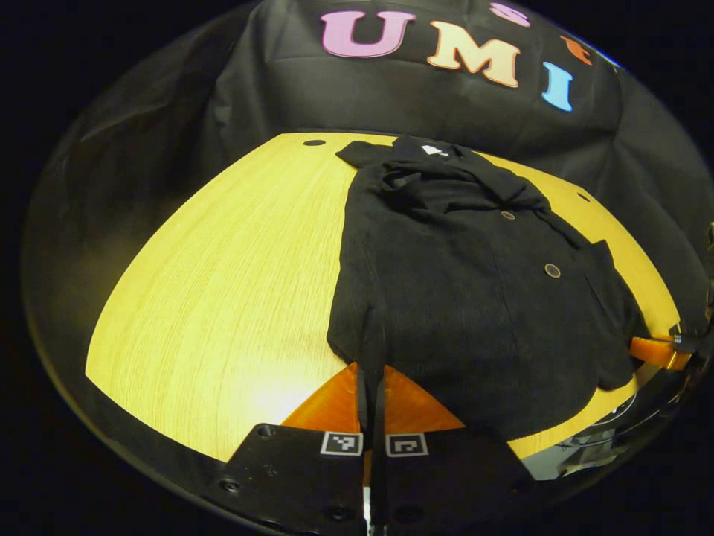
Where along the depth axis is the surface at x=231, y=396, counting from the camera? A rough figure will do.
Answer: Estimated at 11 centimetres.
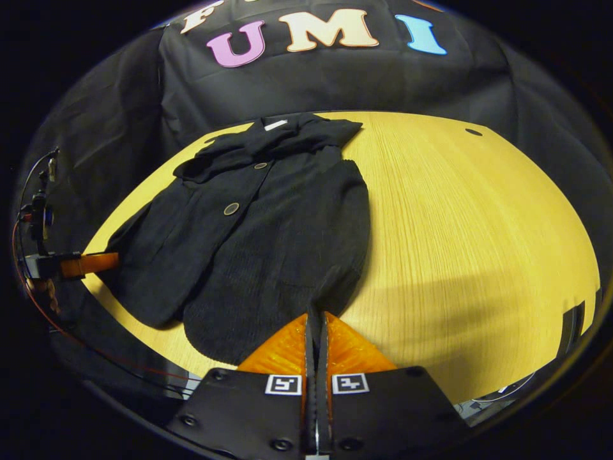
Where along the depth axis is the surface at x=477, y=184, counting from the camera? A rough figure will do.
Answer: Estimated at 23 centimetres.
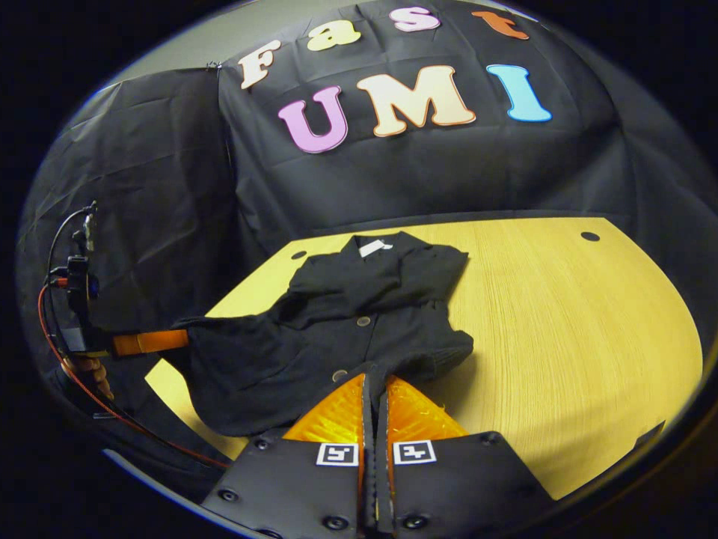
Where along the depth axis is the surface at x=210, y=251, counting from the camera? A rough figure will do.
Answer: Estimated at 98 centimetres.
